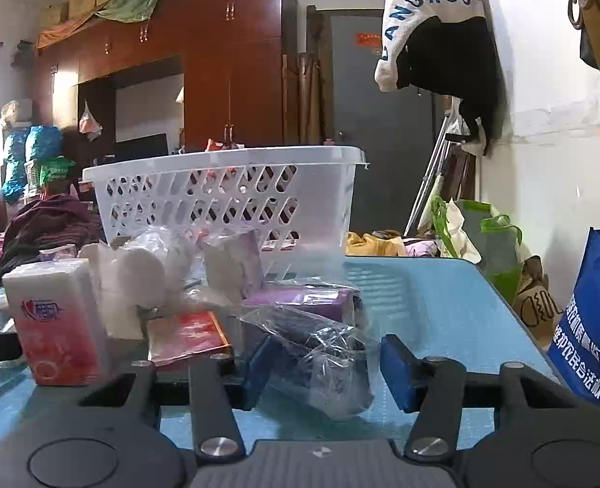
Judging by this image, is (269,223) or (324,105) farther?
(324,105)

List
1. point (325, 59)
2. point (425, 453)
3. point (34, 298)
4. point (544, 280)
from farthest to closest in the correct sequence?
point (325, 59) → point (544, 280) → point (34, 298) → point (425, 453)

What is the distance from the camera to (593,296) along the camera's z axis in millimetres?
407

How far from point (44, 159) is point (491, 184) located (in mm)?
3373

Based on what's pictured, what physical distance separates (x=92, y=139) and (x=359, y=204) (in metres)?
2.550

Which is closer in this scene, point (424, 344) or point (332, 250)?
point (424, 344)

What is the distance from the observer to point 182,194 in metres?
0.301

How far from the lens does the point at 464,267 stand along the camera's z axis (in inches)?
15.24

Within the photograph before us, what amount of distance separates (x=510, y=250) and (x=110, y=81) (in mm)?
3452

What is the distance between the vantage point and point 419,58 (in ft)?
3.677

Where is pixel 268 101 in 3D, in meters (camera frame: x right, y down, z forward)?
(-0.233, -1.010, 2.415)

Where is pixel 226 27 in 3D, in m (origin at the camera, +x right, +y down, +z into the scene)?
(-0.577, -1.626, 2.320)

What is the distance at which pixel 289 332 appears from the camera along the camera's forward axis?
134 mm

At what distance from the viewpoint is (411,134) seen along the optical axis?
259.7cm

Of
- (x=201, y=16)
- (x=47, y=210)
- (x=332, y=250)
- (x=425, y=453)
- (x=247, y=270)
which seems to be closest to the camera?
(x=425, y=453)

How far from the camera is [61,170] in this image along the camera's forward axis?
2.661 meters

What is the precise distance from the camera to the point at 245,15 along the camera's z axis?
2278 millimetres

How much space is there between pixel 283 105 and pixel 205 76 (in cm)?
66.0

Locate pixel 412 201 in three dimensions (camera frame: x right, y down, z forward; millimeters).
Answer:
(869, -334, 2690)

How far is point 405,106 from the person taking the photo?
255.2 cm

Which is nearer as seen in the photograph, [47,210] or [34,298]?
[34,298]

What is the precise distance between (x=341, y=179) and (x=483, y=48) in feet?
4.121

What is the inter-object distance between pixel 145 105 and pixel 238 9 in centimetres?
134.8
